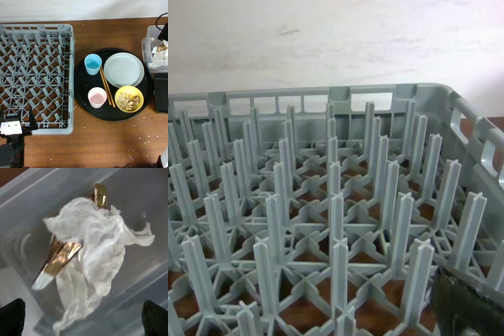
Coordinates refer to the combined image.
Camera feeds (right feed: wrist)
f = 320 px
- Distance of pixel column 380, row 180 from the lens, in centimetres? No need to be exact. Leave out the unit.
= 38
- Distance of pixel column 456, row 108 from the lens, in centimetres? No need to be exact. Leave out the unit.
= 43
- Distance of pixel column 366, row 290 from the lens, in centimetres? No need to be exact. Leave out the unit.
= 28
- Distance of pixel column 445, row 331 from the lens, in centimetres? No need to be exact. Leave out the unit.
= 9
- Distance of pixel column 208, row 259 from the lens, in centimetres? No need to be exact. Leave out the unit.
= 30
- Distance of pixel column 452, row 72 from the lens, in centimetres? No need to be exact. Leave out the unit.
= 60
